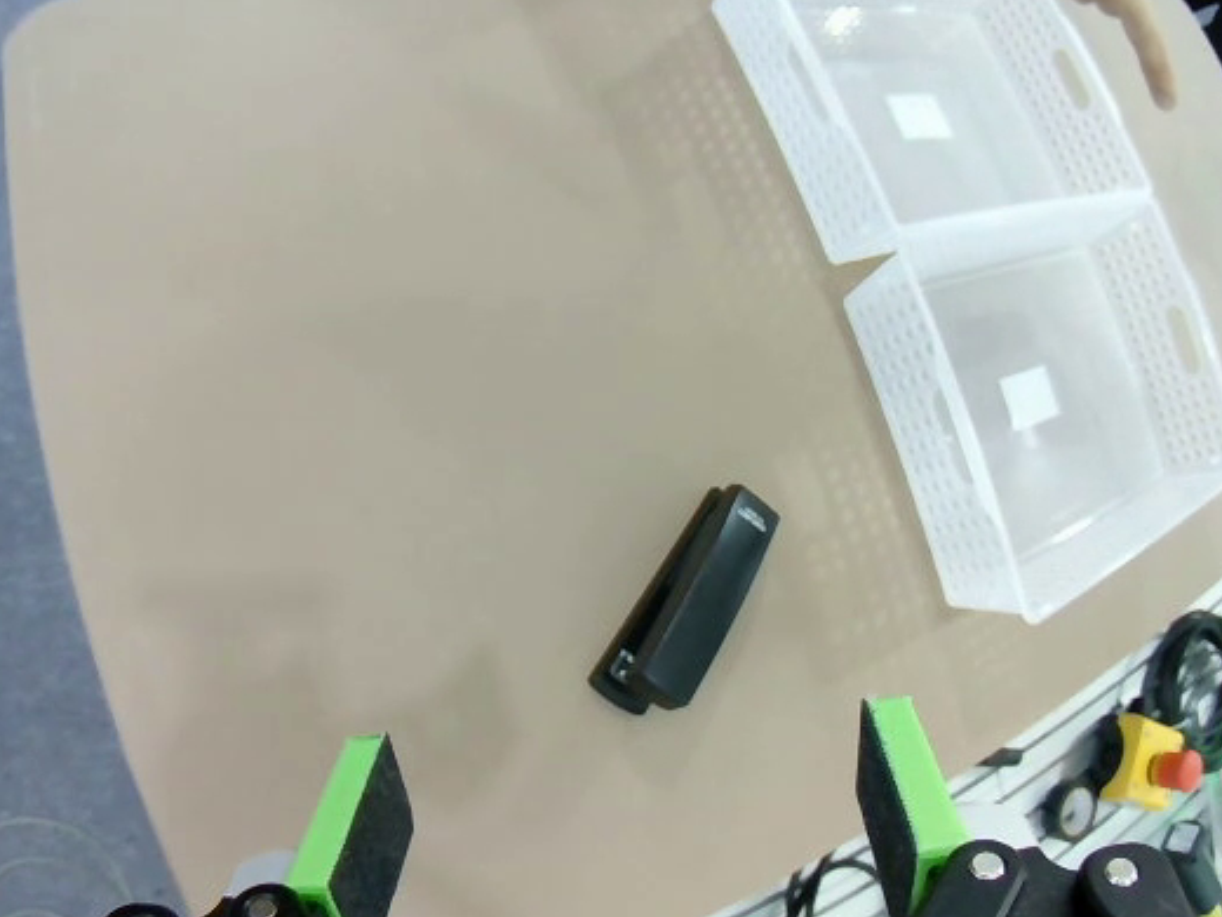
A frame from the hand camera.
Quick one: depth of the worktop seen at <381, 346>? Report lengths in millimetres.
404 millimetres.
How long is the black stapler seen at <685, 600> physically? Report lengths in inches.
4.7 inches.
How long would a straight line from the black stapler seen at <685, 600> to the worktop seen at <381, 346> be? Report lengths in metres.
0.187 metres.
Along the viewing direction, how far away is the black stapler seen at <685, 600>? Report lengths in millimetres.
377 millimetres.
